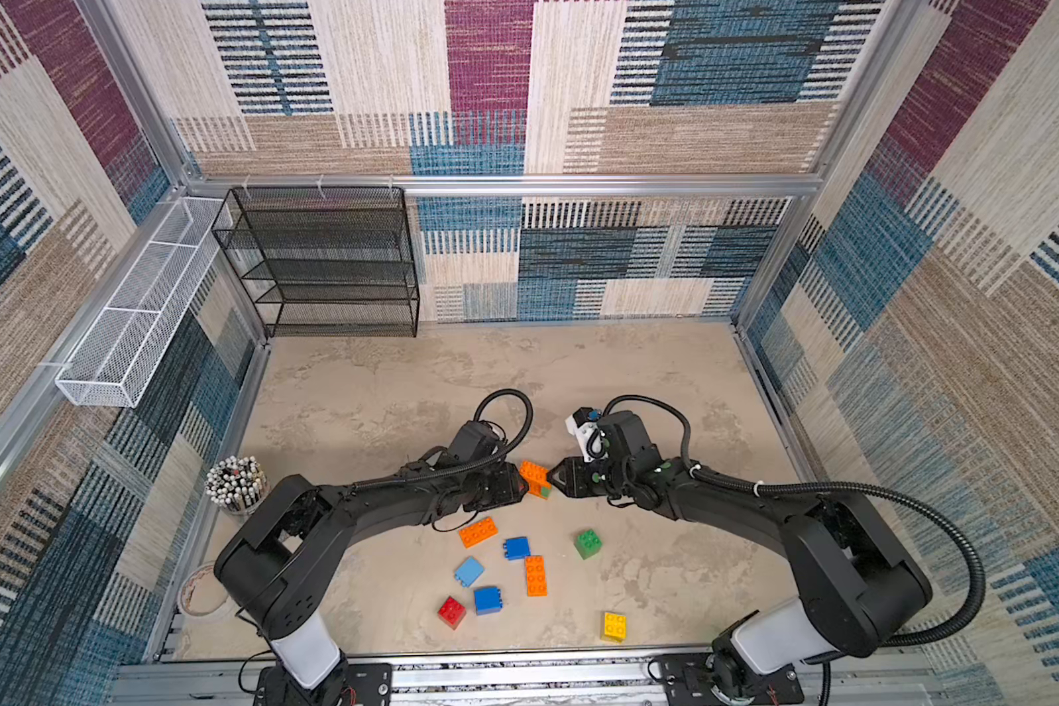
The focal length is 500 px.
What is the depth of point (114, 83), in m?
0.794
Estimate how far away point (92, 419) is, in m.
0.735
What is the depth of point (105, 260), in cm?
77.1
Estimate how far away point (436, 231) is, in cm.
107.8
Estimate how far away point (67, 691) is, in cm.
68.2
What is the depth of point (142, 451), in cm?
84.0
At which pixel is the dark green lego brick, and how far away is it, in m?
(588, 543), 0.858 m
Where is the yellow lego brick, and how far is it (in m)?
(615, 628), 0.772 m
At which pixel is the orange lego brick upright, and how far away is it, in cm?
(535, 580), 84.9 cm
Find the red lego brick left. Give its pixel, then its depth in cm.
(451, 612), 78.8 cm
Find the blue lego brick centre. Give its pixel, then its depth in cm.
(517, 548), 89.5 cm
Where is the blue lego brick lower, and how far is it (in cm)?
(488, 599), 82.1 cm
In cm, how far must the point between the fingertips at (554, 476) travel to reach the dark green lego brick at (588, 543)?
12.7
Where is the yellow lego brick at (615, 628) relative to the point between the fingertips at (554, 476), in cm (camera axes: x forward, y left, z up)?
-14.0, -7.5, -20.5
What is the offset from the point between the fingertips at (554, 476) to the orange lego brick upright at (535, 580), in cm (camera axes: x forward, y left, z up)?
-6.2, 4.0, -16.3
